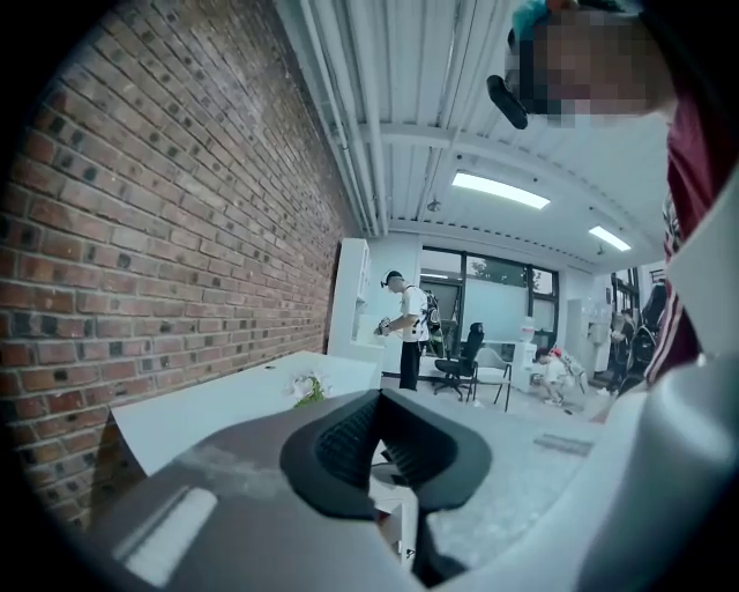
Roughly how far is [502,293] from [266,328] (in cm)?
395.7

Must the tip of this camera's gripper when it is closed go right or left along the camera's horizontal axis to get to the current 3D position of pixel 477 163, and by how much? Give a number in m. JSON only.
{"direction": "right", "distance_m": 1.172}

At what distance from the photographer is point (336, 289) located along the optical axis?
5.878ft

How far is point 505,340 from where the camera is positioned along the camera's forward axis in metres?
2.998

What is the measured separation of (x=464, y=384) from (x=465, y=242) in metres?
2.599

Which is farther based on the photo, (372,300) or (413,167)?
(372,300)

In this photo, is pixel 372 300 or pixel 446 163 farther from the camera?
pixel 372 300

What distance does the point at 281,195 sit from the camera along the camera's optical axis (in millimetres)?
841

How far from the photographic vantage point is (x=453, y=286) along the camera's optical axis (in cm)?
323.5

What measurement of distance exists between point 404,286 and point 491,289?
2398 mm

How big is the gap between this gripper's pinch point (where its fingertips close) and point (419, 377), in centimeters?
314.5

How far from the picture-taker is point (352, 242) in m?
1.847

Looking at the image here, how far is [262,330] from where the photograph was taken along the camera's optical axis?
849mm

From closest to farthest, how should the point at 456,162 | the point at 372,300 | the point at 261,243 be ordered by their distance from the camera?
the point at 261,243 < the point at 456,162 < the point at 372,300

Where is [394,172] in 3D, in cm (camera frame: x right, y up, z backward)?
(29.1, 160.5, -194.5)

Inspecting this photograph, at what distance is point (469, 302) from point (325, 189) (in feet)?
10.154

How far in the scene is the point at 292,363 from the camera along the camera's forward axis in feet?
3.138

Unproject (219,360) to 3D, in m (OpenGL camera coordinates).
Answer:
(-0.631, -0.259, -0.568)

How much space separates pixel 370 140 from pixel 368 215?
122.5 centimetres

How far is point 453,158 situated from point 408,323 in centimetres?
188.4

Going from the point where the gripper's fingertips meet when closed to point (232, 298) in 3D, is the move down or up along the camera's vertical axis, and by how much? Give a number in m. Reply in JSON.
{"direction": "up", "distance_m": 0.050}

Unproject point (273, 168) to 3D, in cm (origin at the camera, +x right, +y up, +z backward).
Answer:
(-51.4, 67.9, -71.5)

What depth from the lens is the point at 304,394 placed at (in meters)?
0.378

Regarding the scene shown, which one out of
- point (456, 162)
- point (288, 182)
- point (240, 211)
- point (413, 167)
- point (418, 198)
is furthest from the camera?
point (418, 198)

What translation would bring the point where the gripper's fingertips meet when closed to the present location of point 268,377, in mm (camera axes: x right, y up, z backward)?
(-486, -316, -590)

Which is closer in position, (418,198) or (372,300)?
(418,198)

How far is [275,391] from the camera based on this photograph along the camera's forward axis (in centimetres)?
59.3
